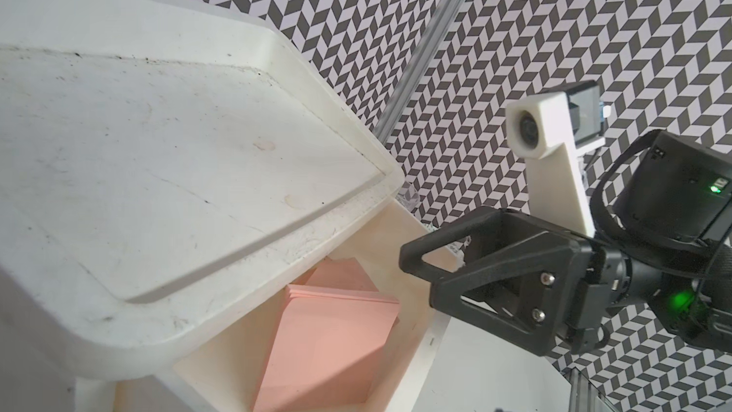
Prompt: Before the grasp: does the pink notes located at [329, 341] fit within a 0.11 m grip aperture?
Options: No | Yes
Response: Yes

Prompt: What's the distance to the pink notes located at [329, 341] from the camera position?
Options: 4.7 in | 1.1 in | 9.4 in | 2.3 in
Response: 9.4 in

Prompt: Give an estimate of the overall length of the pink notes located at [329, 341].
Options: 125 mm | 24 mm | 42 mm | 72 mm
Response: 125 mm

